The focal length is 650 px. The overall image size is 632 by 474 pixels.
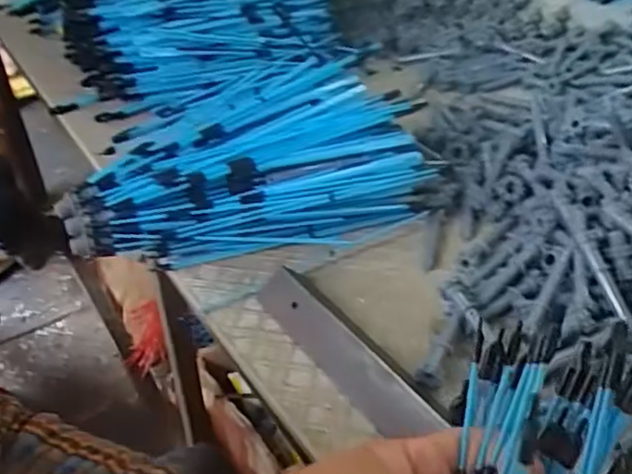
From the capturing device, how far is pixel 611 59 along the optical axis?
0.849 meters

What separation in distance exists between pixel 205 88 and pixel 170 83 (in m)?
0.042

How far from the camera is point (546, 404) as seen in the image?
250mm

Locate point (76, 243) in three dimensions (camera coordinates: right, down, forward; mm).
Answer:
(-200, 5, 542)

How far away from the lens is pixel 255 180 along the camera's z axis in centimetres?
55.9

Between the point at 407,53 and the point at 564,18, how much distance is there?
246mm

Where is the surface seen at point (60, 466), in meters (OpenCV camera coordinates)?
(-0.125, 0.112, 0.315)

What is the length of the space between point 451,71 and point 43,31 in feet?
1.953

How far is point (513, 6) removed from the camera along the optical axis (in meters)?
1.009

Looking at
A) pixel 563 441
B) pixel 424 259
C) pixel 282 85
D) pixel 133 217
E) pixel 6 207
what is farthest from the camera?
pixel 6 207

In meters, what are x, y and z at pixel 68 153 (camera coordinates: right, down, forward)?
(-0.766, -0.260, 2.013)

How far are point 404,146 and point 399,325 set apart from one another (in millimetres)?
169

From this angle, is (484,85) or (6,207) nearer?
(484,85)

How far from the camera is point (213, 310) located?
20.29 inches

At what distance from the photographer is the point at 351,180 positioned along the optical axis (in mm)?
571

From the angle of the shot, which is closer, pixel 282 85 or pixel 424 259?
pixel 424 259

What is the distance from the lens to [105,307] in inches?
56.03

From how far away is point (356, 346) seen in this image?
0.463 meters

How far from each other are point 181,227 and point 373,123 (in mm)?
193

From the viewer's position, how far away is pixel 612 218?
0.508 metres

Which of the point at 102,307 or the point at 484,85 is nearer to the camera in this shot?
the point at 484,85

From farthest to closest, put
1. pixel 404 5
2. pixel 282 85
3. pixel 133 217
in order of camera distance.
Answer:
pixel 404 5 → pixel 282 85 → pixel 133 217

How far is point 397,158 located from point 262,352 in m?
0.212
